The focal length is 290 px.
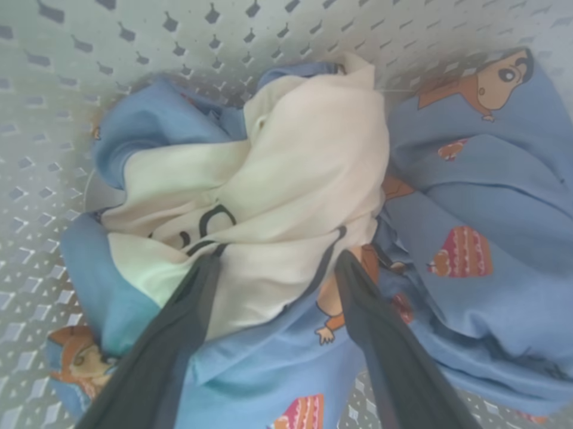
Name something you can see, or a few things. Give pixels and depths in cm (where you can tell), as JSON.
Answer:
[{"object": "blue garment", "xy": [500, 196], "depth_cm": 10.5}, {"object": "cream garment", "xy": [290, 160]}]

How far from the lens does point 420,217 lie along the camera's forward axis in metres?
0.117

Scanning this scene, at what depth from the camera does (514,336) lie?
0.090 m

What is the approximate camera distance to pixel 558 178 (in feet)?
0.366

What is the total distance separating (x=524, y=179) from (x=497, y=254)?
35mm

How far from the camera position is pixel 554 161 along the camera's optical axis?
0.114m

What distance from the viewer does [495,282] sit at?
95 millimetres

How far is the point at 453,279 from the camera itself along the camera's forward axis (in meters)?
0.102

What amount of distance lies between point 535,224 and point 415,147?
5.6 centimetres

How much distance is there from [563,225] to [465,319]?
4.8 cm

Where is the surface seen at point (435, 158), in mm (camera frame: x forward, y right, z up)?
(125, 64, 24)

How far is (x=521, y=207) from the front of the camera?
102 mm

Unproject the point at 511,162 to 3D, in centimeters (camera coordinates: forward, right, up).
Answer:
(11.3, 8.9, 2.1)

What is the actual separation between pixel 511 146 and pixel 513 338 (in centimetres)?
7.5

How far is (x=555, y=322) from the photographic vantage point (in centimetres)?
8.7
